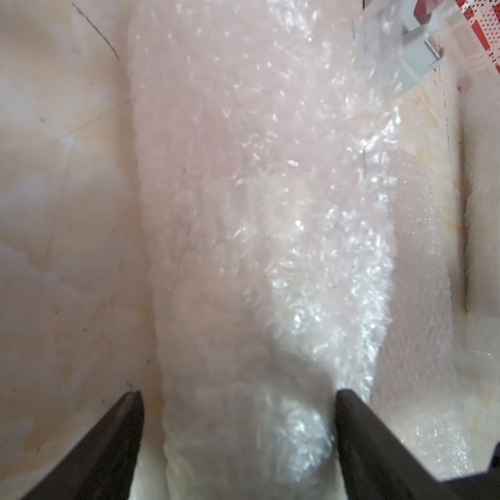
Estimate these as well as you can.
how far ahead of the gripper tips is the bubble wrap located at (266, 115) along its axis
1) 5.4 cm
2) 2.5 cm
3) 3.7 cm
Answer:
3) 3.7 cm
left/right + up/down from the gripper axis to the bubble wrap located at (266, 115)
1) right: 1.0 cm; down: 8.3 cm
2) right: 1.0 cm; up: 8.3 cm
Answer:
2) right: 1.0 cm; up: 8.3 cm
